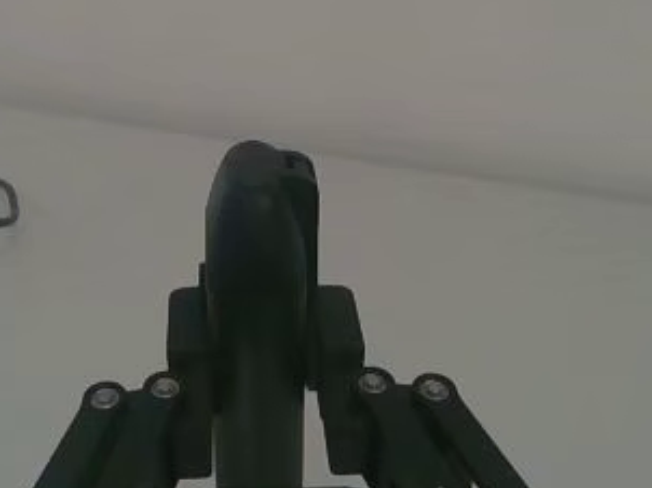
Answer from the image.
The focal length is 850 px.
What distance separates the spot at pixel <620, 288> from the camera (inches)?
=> 20.4 inches
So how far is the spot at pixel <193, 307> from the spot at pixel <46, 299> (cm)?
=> 31.6 centimeters
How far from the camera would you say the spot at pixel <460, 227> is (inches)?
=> 21.7 inches
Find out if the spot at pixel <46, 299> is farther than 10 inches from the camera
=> yes
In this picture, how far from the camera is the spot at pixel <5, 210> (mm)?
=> 522 millimeters
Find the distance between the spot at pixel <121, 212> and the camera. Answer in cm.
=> 52.8 centimeters
